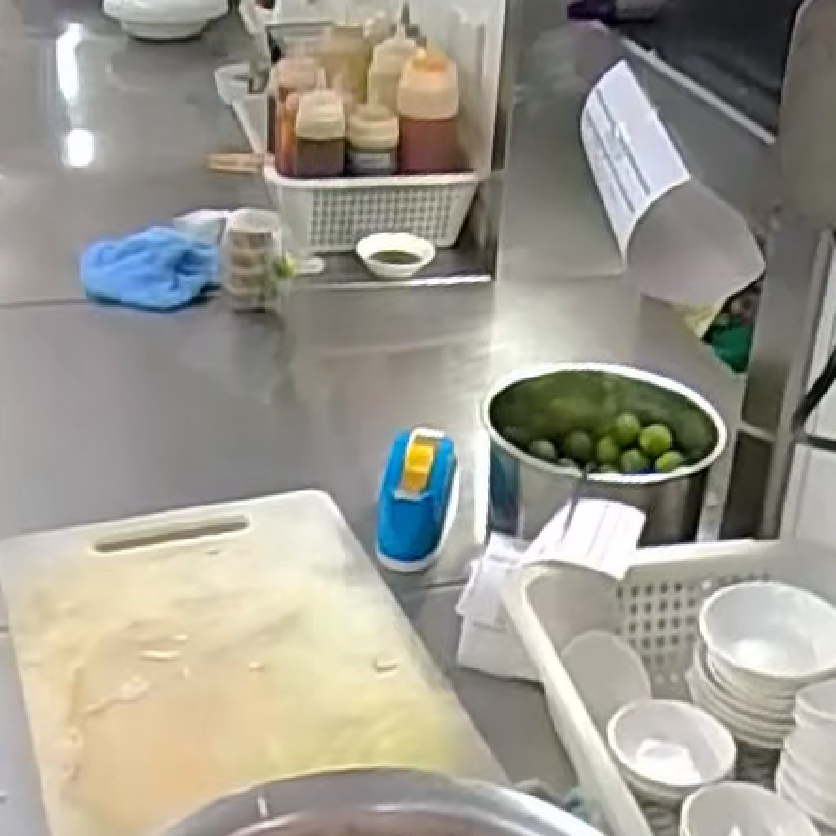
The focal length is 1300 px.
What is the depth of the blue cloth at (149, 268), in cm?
140.3
